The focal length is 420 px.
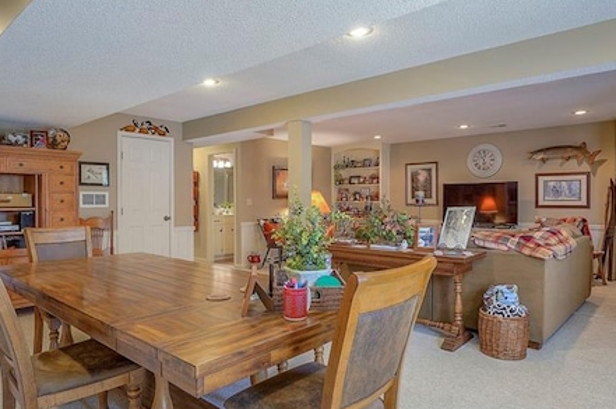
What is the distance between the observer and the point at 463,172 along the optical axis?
7.86 meters

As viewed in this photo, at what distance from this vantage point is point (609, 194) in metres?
6.39

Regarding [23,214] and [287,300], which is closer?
[287,300]

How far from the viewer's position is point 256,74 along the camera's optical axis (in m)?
3.88

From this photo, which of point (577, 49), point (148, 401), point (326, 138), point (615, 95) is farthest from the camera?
point (326, 138)

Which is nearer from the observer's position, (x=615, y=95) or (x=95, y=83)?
(x=95, y=83)

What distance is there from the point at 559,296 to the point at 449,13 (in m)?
2.55

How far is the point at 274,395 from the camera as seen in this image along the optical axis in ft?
4.84

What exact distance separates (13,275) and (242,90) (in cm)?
280

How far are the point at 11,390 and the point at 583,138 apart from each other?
7.68m

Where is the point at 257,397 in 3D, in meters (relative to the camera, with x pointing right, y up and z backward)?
(-0.18, -0.69, -1.47)

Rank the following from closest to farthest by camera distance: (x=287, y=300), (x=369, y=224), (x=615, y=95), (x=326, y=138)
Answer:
(x=287, y=300) < (x=369, y=224) < (x=615, y=95) < (x=326, y=138)

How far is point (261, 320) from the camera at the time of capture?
155 cm

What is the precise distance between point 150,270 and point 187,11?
4.94ft

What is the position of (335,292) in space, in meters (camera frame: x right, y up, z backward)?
(0.11, -0.35, -1.68)

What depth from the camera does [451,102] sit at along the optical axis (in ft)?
17.1

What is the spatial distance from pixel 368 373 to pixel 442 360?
201cm

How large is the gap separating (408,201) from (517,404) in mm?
6325

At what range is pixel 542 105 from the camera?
5.41 m

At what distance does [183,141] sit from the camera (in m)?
6.15

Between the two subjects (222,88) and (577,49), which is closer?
(577,49)

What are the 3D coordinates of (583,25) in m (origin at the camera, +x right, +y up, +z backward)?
(1.84, 1.20, -2.88)

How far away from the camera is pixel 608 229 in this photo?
246 inches
